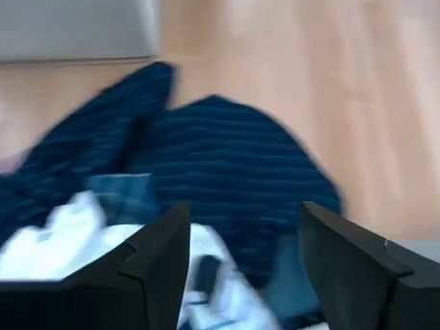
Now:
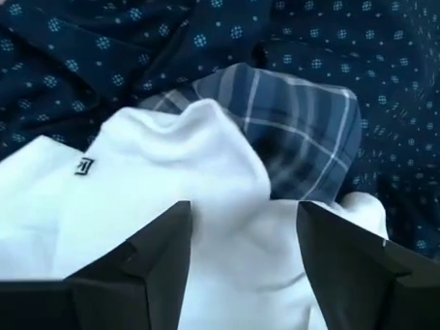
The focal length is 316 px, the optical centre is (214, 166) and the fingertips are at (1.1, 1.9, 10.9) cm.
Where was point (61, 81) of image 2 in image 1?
[34, 200]
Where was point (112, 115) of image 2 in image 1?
[54, 209]
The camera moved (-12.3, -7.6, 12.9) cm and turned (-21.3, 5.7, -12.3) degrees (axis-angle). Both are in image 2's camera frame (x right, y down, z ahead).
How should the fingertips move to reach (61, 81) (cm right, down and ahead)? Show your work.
Same point in image 1: (34, 200)
Lens distortion: small
Corrected for the turn = (34, 200) rotated by (21.3, -5.7, 12.3) degrees = (-12, 31)
Disparity in x = -12 - 61 = -73 px
Pixels from centre = -12 - 214 = -226 px
Depth = (focal length × move right - pixels from centre × move ahead) / disparity = (316 × (-12.3) - (-226) × 12.9) / (-73) = (-3886.8 - (-2915.4)) / (-73) = -971.4 / (-73) = 13.3 cm
Right of the camera = (x - centre x) × depth / focal length = (61 - 214) × 13.3 / 316 = -6.4 cm
Down from the camera = (y - centre y) × depth / focal length = (81 - 166) × 13.3 / 316 = -3.6 cm
From the fingertips = (right, down, depth) - fingertips = (-6.4, -3.6, 13.3) - (1.1, 1.9, 10.9) = (-7.5, -5.5, 2.4) cm
Would closing now pinch that exact spot? no
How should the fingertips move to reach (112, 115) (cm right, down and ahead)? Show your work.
Same point in image 1: (54, 209)
Lens distortion: small
Corrected for the turn = (54, 209) rotated by (21.3, -5.7, 12.3) degrees = (12, 47)
Disparity in x = 12 - 112 = -100 px
Pixels from centre = 12 - 214 = -202 px
Depth = (focal length × move right - pixels from centre × move ahead) / disparity = (316 × (-12.3) - (-202) × 12.9) / (-100) = (-3886.8 - (-2605.8)) / (-100) = -1281 / (-100) = 12.8 cm
Right of the camera = (x - centre x) × depth / focal length = (112 - 214) × 12.8 / 316 = -4.1 cm
Down from the camera = (y - centre y) × depth / focal length = (115 - 166) × 12.8 / 316 = -2.1 cm
From the fingertips = (right, down, depth) - fingertips = (-4.1, -2.1, 12.8) - (1.1, 1.9, 10.9) = (-5.2, -4.0, 1.9) cm
Would closing now pinch that exact spot? no
